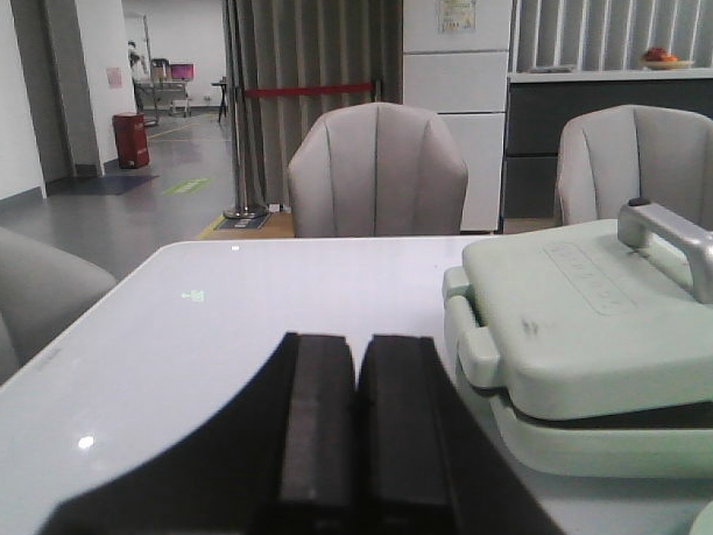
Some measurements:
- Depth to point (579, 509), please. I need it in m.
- Somewhere near 0.369 m.
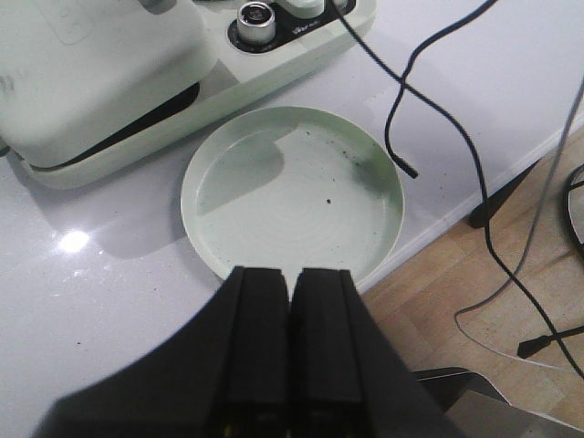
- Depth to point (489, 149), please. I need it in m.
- Somewhere near 0.428 m.
